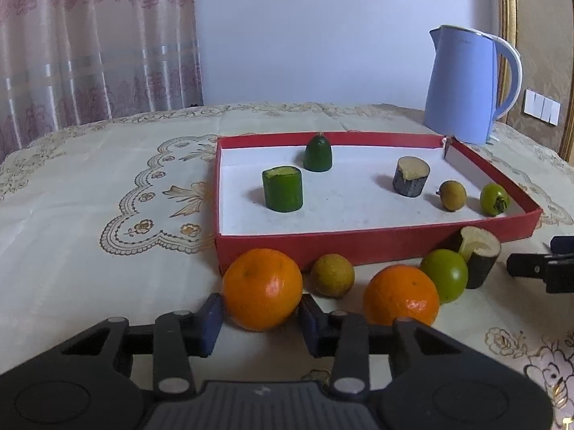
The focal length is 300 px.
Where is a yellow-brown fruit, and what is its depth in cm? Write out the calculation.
Position in the image: (332, 274)
Opposite edges: (309, 276), (355, 276)
Size in the image = 355 - 309 = 46 px
Real size ≈ 2.7 cm
Distance from the camera = focal length × real size / size in the image = 300 × 2.7 / 46 = 17.6 cm
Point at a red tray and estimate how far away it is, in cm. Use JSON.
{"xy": [370, 239], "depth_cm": 18.7}
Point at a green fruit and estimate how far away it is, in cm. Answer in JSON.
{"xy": [444, 274], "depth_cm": 15.4}
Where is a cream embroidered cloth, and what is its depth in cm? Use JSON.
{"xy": [70, 213], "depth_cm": 26.2}
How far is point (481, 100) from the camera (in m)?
0.416
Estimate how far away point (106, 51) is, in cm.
74.2
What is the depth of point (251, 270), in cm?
13.8
